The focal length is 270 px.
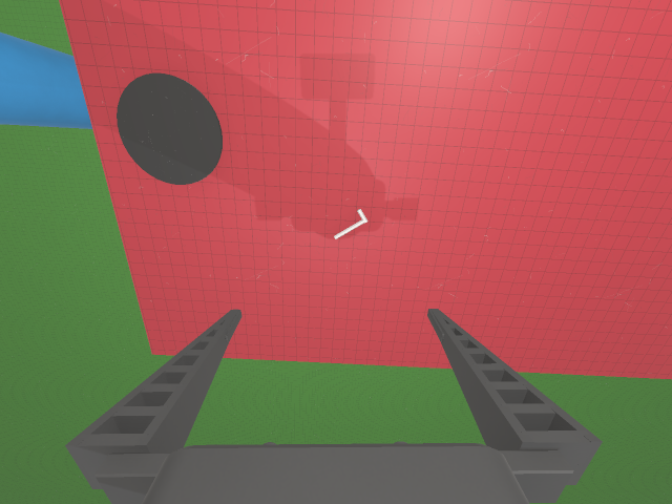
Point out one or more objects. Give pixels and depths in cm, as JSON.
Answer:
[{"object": "hex key", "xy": [354, 226], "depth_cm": 29.2}, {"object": "coaster", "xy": [169, 128], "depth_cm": 25.6}]

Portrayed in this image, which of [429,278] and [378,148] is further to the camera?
[429,278]

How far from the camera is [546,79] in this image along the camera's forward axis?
242 mm

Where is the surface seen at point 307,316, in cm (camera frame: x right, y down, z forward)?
(-3.7, 8.2, 34.2)

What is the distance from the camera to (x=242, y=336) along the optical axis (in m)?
0.354

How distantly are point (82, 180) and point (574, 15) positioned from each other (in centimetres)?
140.6

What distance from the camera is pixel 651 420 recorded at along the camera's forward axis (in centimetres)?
149.1

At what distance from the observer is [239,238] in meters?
0.302

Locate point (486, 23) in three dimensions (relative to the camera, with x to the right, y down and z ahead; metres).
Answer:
(0.128, -0.194, 0.227)

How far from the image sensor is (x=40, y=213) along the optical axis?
3.496ft

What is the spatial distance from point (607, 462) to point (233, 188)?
8.528 feet

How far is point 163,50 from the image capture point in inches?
9.29

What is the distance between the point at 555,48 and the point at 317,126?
21.8 centimetres

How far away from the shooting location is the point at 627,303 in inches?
13.04

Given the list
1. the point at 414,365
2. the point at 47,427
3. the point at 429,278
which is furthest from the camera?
the point at 47,427

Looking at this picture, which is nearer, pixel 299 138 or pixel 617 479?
pixel 299 138

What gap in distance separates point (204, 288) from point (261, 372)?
1.215 m

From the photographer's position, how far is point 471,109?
0.252 m
